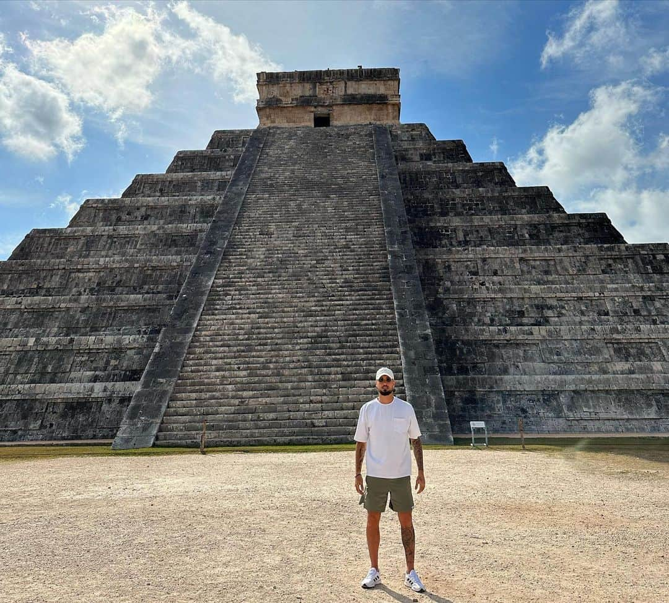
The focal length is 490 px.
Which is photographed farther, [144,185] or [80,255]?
[144,185]

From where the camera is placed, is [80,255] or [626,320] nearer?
[626,320]

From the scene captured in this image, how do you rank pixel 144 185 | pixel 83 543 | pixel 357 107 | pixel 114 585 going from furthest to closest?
pixel 357 107 → pixel 144 185 → pixel 83 543 → pixel 114 585

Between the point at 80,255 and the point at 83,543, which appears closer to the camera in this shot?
the point at 83,543

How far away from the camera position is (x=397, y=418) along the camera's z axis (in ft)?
12.3

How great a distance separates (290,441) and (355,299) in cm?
488

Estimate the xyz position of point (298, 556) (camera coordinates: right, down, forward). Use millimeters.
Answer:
(-315, 2224, 4254)

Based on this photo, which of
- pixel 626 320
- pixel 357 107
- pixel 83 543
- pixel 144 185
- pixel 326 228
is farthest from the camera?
pixel 357 107

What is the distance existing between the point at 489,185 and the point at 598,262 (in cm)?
561

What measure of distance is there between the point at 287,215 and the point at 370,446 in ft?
46.5

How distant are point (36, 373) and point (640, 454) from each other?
45.9 ft

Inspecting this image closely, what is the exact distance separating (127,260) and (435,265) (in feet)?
32.3

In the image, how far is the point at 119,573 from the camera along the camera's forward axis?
397 cm

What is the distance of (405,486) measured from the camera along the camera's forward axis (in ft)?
12.1

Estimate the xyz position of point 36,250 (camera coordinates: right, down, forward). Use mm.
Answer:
(-10307, -1766, 16891)

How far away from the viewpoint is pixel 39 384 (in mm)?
12484

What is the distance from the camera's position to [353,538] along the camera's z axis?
4.71 m

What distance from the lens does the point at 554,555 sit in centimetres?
422

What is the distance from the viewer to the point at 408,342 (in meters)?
12.1

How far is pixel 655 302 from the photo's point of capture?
13844 mm

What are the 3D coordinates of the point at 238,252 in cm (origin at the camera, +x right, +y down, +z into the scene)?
(-308, -157, 1562)

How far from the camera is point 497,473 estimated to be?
7.25 m

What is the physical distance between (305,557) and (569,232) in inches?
602
